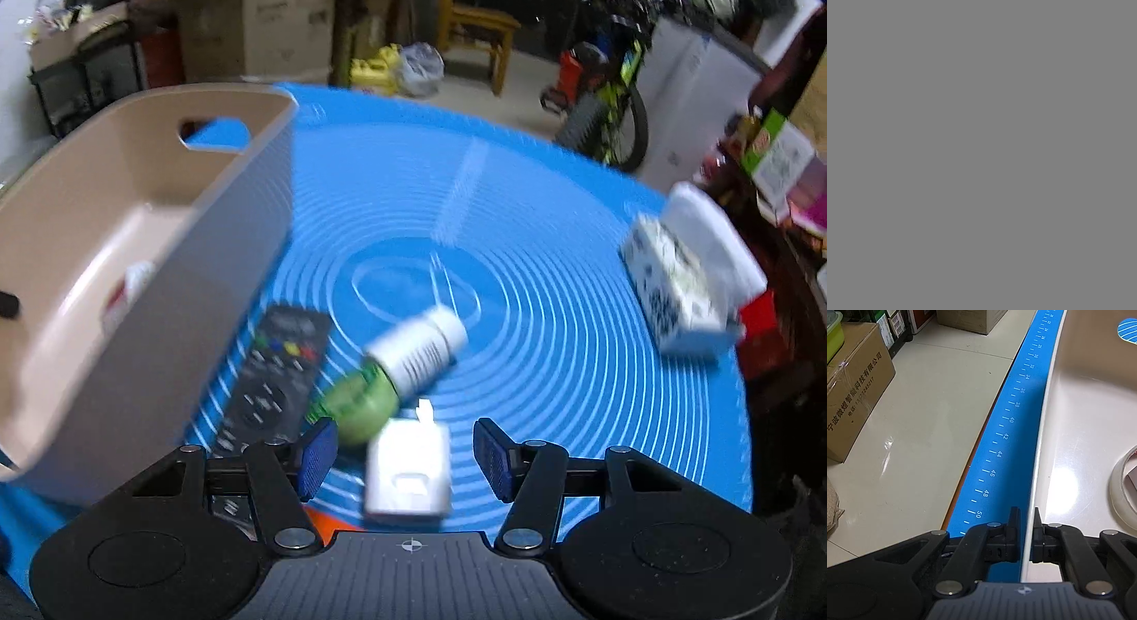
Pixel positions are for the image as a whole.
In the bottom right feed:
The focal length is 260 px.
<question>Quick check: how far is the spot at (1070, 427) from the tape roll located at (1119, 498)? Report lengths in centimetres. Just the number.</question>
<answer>8.6</answer>
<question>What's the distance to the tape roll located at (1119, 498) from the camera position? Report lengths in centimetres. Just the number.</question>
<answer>19.4</answer>
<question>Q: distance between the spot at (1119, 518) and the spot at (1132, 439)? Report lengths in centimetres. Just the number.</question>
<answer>8.8</answer>
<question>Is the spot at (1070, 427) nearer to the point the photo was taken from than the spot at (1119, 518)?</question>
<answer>Nope</answer>
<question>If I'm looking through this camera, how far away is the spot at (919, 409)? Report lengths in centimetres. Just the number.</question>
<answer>80.0</answer>
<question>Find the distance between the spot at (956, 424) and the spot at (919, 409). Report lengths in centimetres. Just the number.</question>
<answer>13.8</answer>
